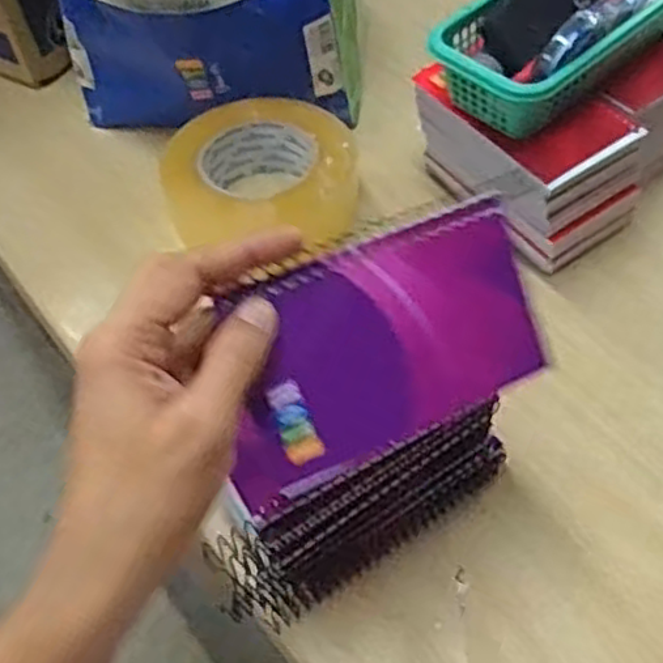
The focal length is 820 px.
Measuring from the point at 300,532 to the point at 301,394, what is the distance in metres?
0.09

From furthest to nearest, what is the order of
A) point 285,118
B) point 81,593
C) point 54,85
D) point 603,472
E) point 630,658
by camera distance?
point 54,85 > point 285,118 > point 603,472 > point 630,658 > point 81,593

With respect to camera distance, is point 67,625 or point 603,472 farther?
point 603,472

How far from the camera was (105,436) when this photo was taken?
27.3cm

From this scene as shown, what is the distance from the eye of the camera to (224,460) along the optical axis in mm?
283

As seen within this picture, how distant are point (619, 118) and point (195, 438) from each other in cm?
36.1

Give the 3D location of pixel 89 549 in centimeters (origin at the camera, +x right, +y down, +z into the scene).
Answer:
(-7.8, 7.0, 27.0)

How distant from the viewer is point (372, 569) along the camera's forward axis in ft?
1.45

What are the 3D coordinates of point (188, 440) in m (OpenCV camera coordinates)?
(-0.046, 0.035, 0.269)

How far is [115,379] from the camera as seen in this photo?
276mm

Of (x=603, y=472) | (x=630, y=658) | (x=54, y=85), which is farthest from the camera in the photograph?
(x=54, y=85)

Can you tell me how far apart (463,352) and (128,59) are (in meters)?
0.40

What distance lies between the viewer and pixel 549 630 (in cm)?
42.0

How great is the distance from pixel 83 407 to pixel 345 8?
0.44m

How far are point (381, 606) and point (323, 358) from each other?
175 millimetres

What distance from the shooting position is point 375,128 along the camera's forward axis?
0.70 m

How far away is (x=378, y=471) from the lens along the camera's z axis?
37.8cm

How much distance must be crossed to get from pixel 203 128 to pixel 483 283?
1.065ft

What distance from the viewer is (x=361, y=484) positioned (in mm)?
377

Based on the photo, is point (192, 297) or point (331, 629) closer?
point (192, 297)

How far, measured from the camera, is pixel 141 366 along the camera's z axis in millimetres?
277

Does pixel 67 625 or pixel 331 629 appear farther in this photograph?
pixel 331 629

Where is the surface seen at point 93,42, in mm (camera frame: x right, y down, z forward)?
(-176, -214, 604)
